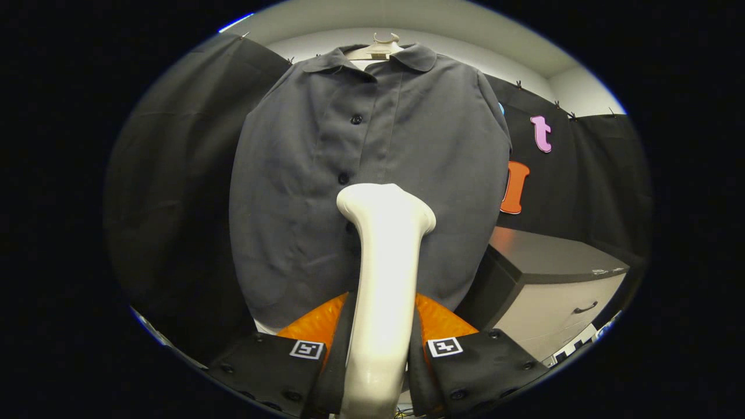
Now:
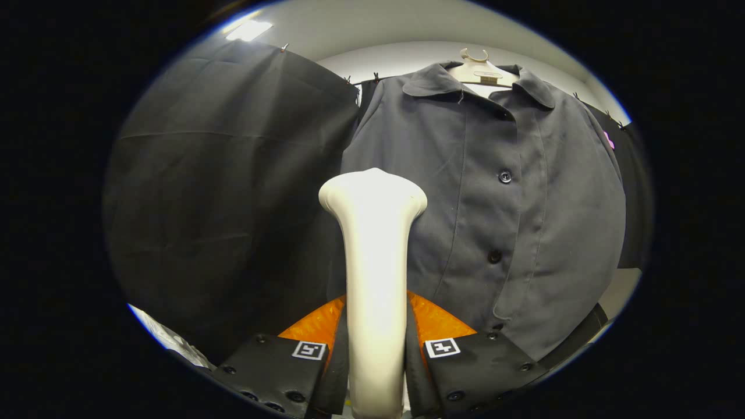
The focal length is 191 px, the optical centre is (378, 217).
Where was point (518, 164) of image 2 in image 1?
[370, 111]
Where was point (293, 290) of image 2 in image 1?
[221, 257]
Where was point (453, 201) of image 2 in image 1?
[314, 139]
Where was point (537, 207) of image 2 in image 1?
[382, 140]
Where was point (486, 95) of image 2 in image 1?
[363, 67]
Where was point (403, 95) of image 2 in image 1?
[302, 72]
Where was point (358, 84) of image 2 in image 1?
[298, 62]
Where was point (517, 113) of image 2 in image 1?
[383, 77]
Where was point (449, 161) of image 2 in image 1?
[316, 114]
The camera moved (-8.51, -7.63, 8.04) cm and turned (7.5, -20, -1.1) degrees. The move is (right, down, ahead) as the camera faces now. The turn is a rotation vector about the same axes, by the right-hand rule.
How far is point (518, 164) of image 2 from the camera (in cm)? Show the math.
In image 1: (370, 111)
Lens distortion: too large to triangulate
Estimated depth: about 17.0 cm
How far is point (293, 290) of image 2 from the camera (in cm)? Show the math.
In image 1: (221, 257)
Lens distortion: too large to triangulate
Estimated depth: about 69.7 cm
